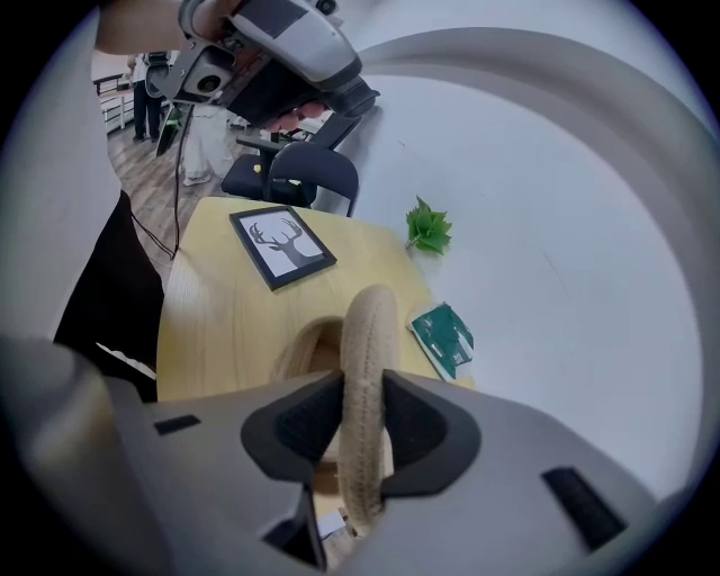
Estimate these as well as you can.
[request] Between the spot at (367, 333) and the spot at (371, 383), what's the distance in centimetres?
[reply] 3.3
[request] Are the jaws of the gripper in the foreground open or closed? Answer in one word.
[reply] Closed
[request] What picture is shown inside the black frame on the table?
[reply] a deer with antlers
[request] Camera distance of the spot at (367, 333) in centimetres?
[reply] 11.4
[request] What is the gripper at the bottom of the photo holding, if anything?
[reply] It is holding the edge of a beige woven object that looks like a basket.
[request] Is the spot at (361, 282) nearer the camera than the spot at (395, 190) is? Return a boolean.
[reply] True
